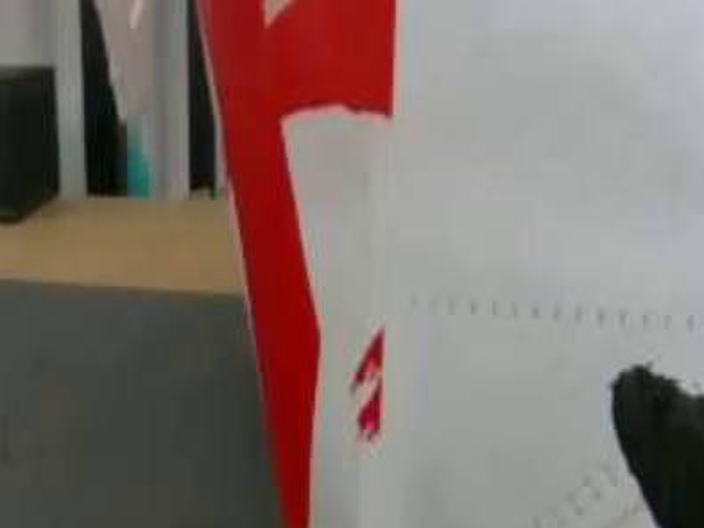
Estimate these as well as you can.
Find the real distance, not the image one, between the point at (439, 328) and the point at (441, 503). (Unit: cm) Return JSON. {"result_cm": 3.7}
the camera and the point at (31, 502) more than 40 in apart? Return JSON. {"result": false}
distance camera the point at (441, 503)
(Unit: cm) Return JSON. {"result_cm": 24.9}
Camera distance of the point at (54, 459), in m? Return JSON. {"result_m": 0.409}
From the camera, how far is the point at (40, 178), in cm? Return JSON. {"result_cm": 81.1}
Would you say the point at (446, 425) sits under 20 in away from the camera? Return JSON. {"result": true}
